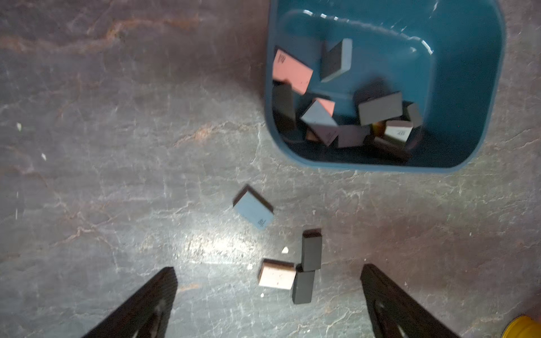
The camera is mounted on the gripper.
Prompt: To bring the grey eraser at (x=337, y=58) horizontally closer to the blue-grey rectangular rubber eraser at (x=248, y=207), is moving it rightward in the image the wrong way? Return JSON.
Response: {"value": "yes"}

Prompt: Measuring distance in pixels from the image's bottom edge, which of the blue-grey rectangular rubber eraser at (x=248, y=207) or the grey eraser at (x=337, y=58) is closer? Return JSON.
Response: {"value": "the blue-grey rectangular rubber eraser"}

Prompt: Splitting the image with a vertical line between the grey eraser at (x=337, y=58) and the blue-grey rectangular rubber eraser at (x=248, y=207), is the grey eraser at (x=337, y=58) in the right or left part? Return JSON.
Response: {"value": "right"}

